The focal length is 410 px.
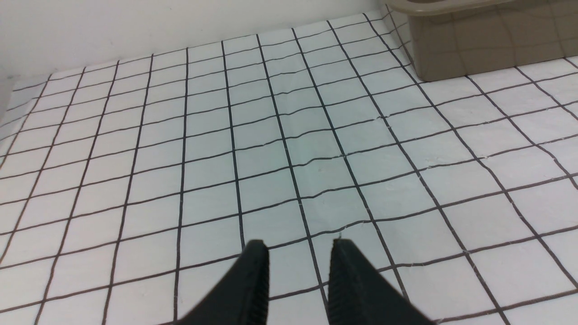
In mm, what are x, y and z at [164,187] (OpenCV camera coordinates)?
(-112, 17, 359)

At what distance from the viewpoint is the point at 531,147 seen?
32.5 centimetres

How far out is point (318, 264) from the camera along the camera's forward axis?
0.279 meters

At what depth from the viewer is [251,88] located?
456 mm

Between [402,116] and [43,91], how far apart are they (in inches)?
17.72

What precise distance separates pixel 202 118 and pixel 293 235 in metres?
0.189

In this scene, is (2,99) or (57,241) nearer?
(57,241)

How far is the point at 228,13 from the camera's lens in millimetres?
540

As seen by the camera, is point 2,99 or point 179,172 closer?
point 179,172

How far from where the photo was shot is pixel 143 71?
1.721 feet

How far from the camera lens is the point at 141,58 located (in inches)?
21.80

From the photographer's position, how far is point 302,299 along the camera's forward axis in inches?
10.28

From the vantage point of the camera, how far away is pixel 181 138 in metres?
0.408

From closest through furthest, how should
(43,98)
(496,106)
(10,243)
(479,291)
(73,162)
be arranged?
(479,291), (10,243), (496,106), (73,162), (43,98)

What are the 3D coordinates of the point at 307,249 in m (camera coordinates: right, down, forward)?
(0.012, 0.058, 0.288)

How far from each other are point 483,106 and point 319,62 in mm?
187

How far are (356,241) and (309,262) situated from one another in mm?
36

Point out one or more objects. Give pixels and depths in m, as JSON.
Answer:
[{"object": "box", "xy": [487, 49], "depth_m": 0.382}]
